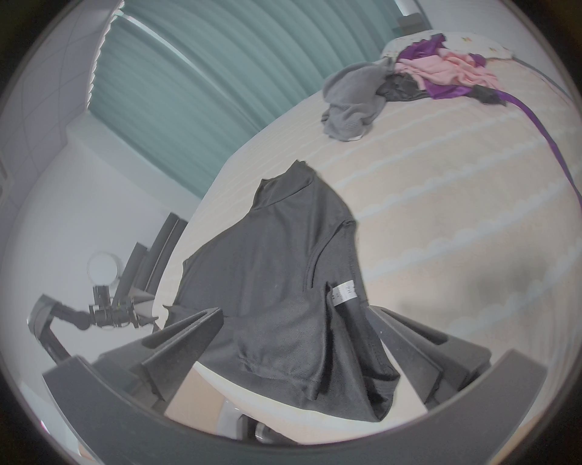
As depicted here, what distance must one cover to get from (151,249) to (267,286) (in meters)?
2.425

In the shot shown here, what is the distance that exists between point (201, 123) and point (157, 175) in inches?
50.92

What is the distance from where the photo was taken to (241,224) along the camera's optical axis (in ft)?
1.275

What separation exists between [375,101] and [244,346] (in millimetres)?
547

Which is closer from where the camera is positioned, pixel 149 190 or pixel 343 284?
pixel 343 284

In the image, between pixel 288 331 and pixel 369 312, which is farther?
pixel 288 331

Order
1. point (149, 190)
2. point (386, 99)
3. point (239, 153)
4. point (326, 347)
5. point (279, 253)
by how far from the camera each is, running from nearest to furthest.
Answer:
point (326, 347) < point (279, 253) < point (386, 99) < point (239, 153) < point (149, 190)

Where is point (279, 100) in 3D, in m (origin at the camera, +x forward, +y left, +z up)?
(1.186, 0.096, 1.211)

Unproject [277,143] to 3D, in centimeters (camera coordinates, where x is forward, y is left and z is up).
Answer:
(59.2, 5.3, 36.2)

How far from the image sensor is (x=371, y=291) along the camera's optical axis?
14.2 cm

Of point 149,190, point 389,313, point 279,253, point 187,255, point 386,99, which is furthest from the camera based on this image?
point 149,190

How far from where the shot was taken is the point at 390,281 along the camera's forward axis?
0.134 meters

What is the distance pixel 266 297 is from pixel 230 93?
69.58 inches

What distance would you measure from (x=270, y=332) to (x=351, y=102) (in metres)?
0.421

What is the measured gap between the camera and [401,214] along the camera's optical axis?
6.22 inches

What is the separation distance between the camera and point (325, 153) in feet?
1.068

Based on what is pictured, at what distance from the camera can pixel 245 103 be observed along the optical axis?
4.011 feet

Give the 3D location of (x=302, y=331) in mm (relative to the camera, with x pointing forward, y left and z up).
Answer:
(151, -13, -106)

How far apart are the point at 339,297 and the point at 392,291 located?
0.054m

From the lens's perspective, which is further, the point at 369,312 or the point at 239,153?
the point at 239,153

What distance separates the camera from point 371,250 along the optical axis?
0.534ft

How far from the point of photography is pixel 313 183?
0.270 m

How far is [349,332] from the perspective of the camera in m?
0.127
